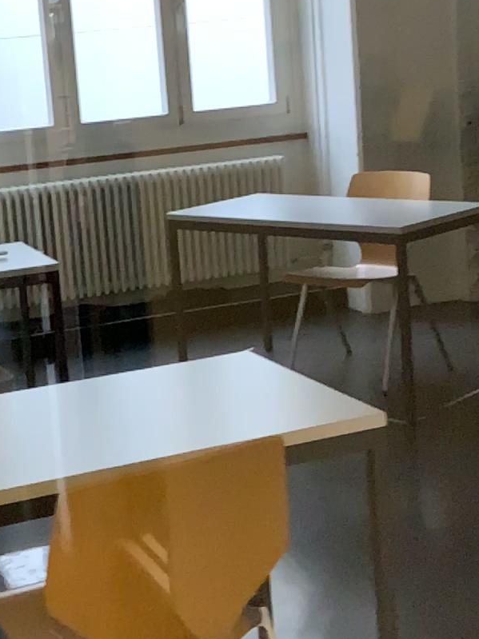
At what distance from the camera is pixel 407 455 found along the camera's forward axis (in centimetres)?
204

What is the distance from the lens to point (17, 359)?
4728 millimetres

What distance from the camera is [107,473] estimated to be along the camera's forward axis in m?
1.99

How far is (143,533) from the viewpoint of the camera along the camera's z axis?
2008 mm

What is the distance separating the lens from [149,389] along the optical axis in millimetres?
2689

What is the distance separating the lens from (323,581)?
235 cm

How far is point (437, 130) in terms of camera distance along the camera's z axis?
1781mm

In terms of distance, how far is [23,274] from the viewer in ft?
14.4

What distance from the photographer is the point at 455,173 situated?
5.79ft
